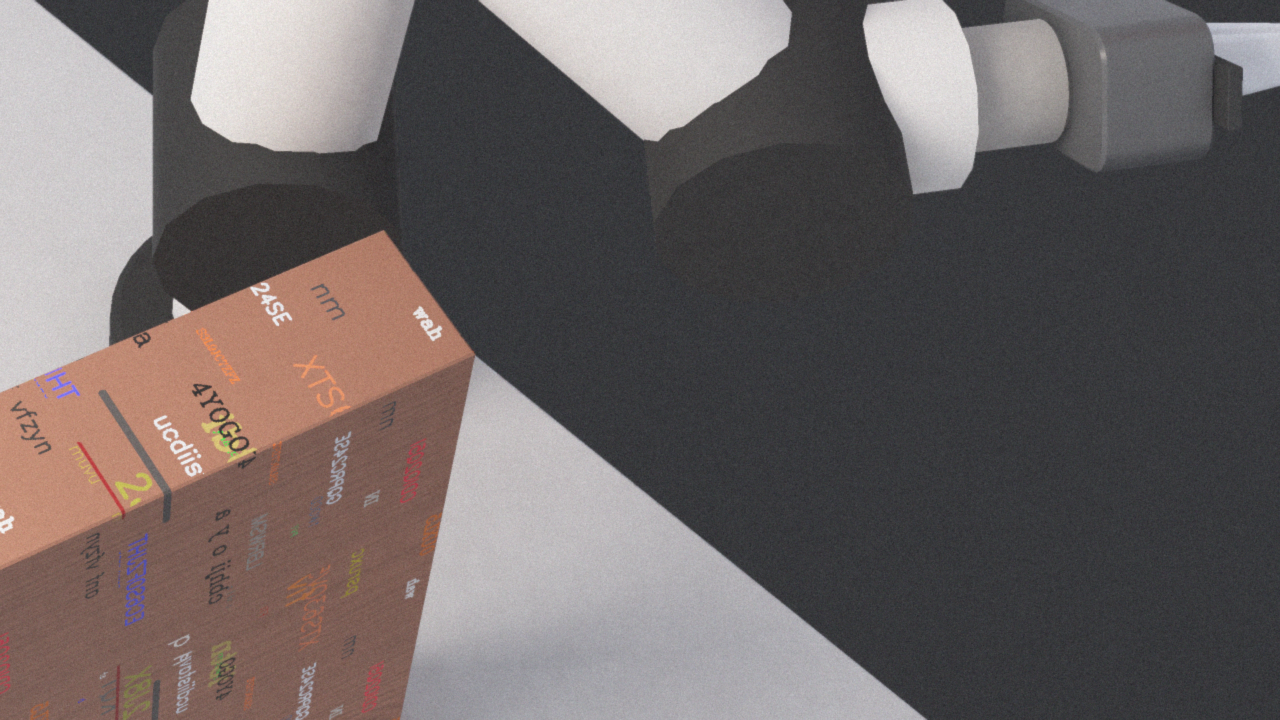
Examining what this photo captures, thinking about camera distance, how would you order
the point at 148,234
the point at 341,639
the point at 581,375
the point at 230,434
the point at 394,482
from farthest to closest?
the point at 581,375
the point at 148,234
the point at 341,639
the point at 394,482
the point at 230,434

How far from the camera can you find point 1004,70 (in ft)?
3.507

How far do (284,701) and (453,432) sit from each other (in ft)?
0.480

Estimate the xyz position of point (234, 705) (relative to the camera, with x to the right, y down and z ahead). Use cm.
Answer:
(-14.1, 12.0, 99.4)

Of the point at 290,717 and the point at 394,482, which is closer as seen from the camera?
the point at 394,482

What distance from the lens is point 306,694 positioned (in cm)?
102.3

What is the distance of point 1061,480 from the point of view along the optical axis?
2408 mm

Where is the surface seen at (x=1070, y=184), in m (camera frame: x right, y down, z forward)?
(0.393, -0.160, 2.601)

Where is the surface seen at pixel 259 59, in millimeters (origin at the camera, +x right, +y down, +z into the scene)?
(-138, -109, 1034)

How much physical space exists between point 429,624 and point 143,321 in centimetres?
17.7

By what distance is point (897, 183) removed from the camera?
1.027 m

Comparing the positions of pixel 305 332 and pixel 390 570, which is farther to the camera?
pixel 390 570

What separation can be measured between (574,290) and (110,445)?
158.9 cm

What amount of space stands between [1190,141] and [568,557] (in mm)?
322

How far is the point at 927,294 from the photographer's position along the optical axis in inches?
98.40

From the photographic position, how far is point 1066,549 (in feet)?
7.769

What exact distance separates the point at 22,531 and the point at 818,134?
0.326 meters

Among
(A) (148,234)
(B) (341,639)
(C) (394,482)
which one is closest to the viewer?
(C) (394,482)

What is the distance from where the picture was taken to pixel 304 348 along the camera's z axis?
0.886 metres

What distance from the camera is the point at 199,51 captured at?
1104mm

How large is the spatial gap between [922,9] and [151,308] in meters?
0.360

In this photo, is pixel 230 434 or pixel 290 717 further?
pixel 290 717

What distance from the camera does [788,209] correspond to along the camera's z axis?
1034mm
